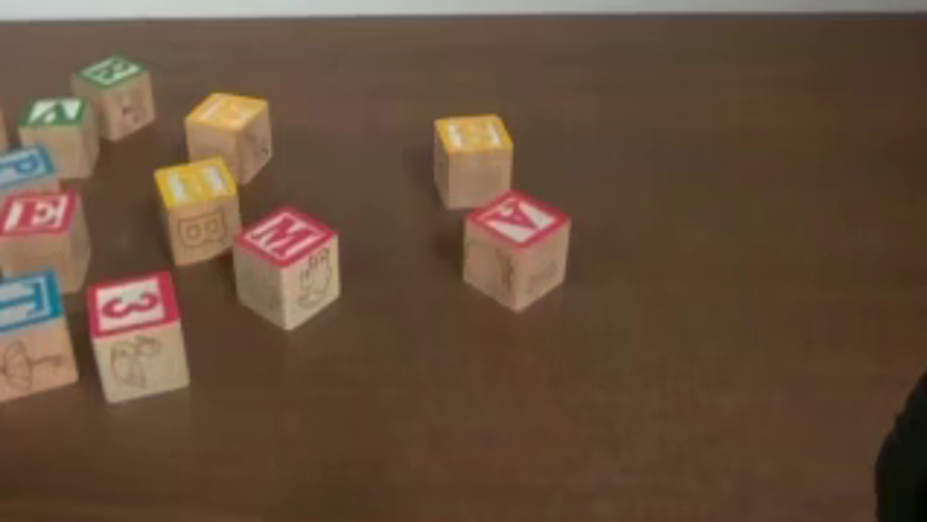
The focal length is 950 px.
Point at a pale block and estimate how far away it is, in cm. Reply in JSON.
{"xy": [21, 330], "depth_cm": 32.4}
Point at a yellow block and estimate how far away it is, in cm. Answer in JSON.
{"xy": [196, 185], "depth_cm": 39.9}
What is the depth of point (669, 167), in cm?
45.7
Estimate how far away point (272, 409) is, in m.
0.328
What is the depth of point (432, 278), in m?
0.388
